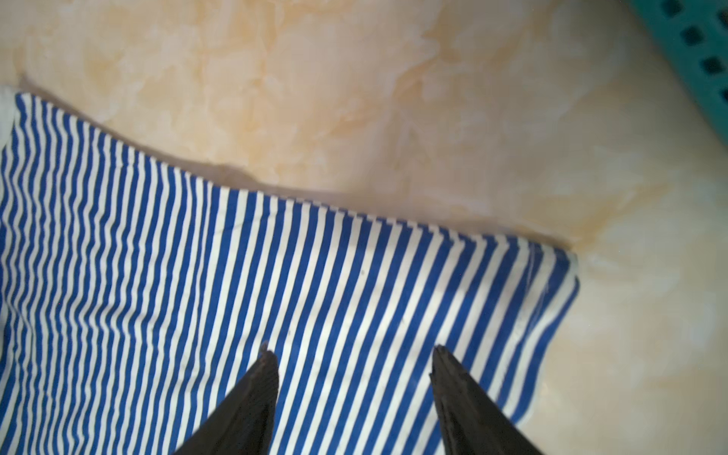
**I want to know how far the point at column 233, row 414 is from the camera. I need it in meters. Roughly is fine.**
0.06m

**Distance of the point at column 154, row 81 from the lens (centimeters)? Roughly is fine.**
15cm

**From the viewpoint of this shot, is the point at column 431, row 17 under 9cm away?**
No

